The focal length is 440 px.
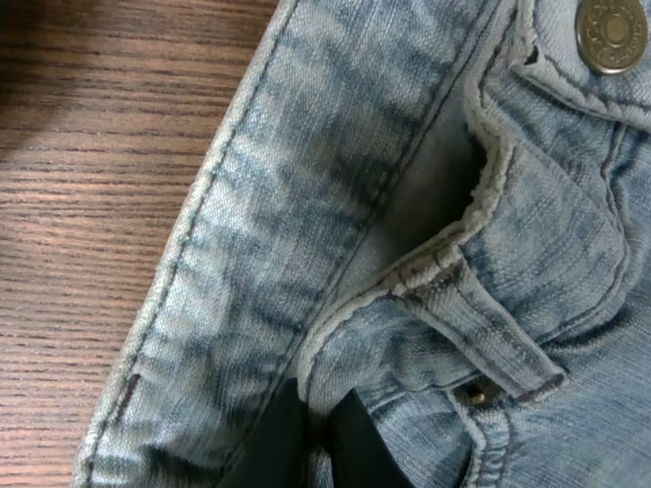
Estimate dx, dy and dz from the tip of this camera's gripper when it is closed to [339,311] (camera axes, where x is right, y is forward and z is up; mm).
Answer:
(5, 12, 18)

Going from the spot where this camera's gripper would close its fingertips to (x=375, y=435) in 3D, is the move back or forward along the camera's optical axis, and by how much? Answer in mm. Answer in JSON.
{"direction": "back", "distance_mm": 27}

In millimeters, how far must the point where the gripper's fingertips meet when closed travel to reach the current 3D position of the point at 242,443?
30

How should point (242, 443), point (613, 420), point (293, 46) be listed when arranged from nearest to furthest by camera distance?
point (293, 46) → point (242, 443) → point (613, 420)

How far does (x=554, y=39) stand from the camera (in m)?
0.098

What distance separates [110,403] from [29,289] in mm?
32

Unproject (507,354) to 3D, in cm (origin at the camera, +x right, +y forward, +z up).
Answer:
(5.1, 12.2, -3.1)

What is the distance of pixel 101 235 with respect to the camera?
0.304ft

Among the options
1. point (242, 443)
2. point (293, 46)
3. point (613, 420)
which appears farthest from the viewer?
point (613, 420)

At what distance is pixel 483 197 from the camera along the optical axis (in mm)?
108

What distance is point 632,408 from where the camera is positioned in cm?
14.2

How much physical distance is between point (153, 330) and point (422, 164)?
0.071 m

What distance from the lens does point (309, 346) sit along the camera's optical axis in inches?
4.23

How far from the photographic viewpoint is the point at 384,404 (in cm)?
11.9

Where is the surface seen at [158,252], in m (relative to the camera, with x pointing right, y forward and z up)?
(-0.037, 0.096, -0.002)

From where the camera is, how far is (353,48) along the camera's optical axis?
90 millimetres

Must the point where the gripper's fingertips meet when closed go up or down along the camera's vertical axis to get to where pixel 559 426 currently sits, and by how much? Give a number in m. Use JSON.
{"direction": "down", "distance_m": 0.023}

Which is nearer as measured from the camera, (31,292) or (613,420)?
(31,292)

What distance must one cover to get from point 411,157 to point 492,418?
0.082 m

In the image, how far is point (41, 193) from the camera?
0.088m

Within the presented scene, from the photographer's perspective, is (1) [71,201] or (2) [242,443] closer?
(1) [71,201]

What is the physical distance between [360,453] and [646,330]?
117 millimetres

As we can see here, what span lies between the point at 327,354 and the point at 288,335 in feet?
0.038

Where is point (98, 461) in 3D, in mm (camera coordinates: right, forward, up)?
(-55, 104, -52)

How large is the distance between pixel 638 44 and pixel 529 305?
69mm

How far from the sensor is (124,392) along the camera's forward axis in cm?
10.1

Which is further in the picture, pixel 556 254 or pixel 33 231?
pixel 556 254
